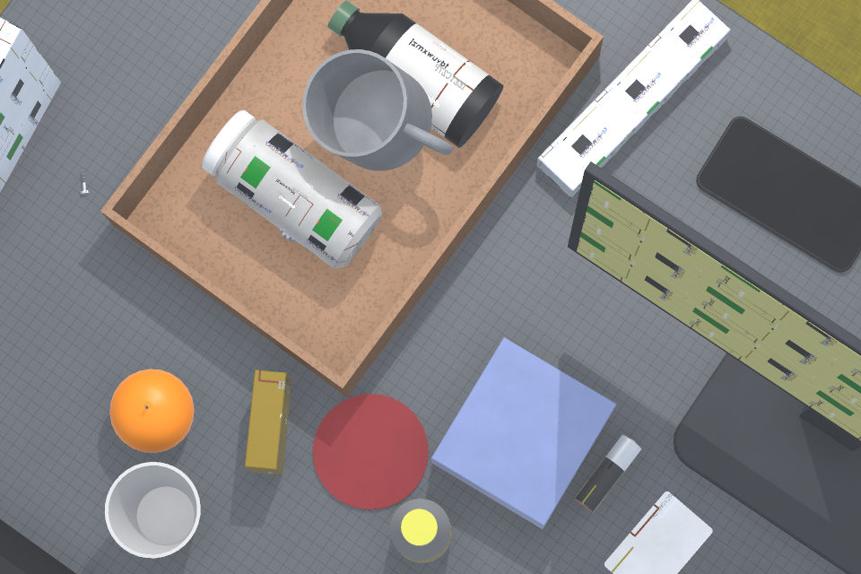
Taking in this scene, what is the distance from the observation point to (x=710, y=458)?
2.165 meters

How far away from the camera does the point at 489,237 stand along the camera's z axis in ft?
7.241

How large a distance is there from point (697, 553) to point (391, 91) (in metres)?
0.482

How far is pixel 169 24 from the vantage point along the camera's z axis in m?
2.241

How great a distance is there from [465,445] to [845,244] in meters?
0.384

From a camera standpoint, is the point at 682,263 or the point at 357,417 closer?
the point at 682,263

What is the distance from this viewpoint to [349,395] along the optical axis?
2189 mm

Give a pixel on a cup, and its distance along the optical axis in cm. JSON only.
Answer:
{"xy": [152, 509], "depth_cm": 217.4}

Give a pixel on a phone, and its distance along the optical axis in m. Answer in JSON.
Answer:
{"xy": [786, 193], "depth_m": 2.199}

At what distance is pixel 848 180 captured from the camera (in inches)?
86.63

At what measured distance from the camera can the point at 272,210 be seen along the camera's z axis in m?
2.139

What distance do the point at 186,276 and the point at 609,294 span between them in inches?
14.65

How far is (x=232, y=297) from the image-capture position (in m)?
2.201

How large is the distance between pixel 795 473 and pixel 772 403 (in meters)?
0.065

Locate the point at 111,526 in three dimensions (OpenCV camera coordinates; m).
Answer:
(-0.268, 0.201, 2.086)

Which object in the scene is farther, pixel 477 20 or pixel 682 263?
pixel 477 20

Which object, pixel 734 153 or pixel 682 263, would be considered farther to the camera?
pixel 734 153

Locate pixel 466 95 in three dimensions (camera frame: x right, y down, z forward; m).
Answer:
(0.031, -0.166, 2.154)

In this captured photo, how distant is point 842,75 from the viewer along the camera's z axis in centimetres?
312.9
